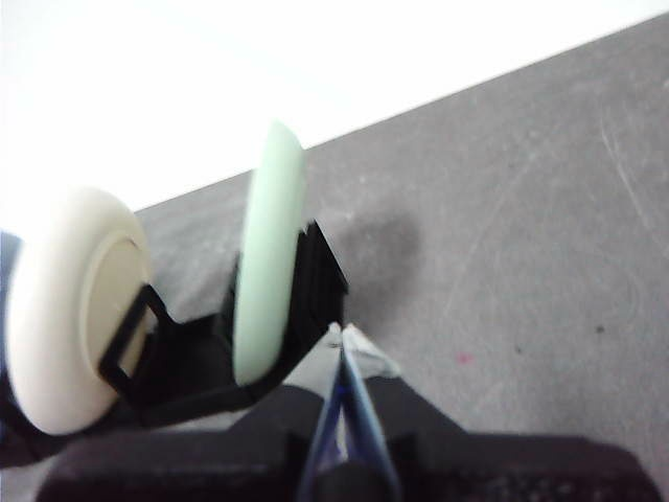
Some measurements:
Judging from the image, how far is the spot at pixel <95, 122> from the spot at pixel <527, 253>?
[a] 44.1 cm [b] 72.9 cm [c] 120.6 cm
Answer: b
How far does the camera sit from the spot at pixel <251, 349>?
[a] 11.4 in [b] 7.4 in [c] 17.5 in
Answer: a
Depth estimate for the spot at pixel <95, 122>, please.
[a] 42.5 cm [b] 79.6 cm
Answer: b
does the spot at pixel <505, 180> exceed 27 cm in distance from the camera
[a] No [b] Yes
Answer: b
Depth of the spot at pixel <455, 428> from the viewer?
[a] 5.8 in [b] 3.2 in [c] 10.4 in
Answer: b
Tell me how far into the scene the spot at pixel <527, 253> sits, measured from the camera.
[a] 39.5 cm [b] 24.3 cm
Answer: a
